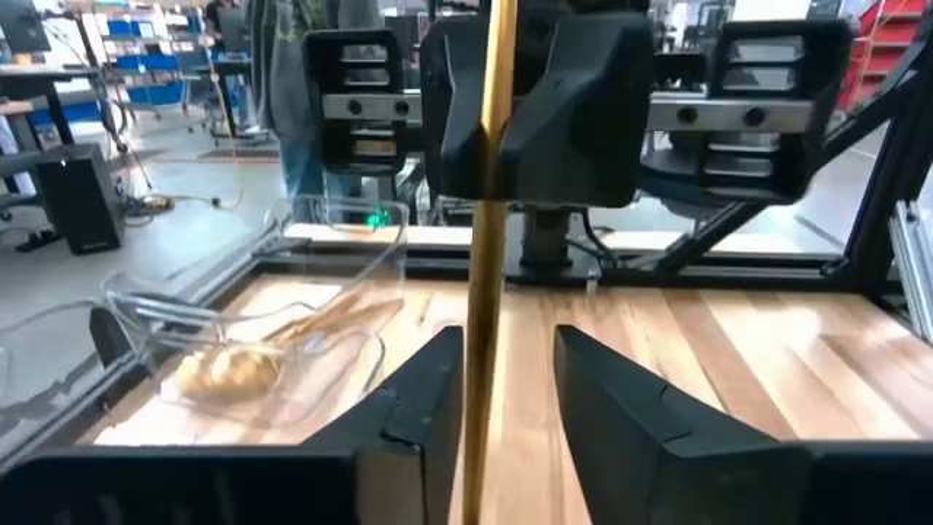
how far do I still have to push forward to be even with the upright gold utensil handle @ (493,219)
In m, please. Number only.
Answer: 0.007
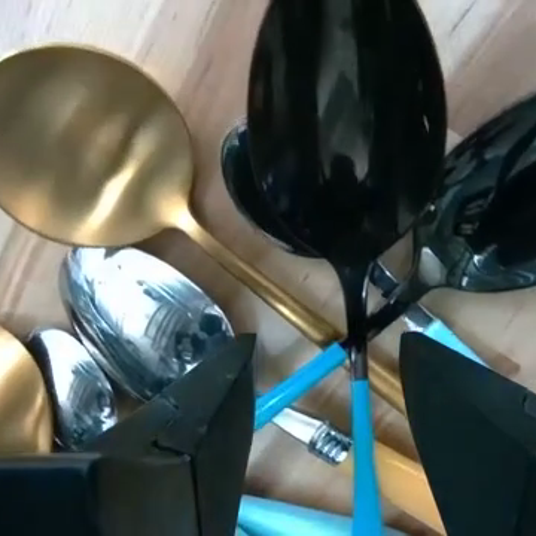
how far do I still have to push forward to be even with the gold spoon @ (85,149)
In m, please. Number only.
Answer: 0.029
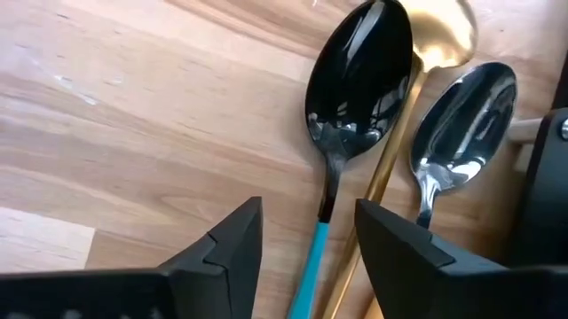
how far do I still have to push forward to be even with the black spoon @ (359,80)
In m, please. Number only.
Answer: 0.023
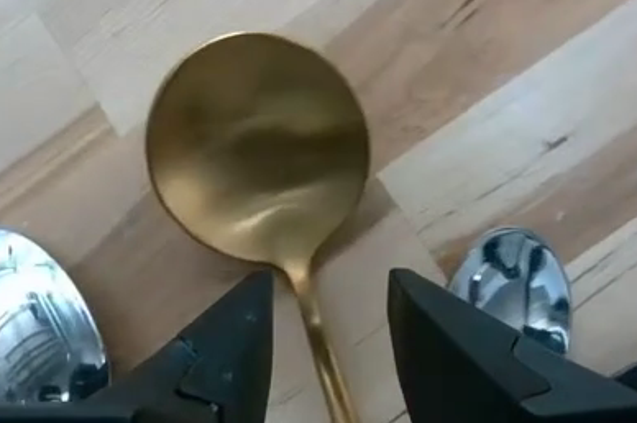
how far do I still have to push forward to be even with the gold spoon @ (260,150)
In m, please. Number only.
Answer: 0.021
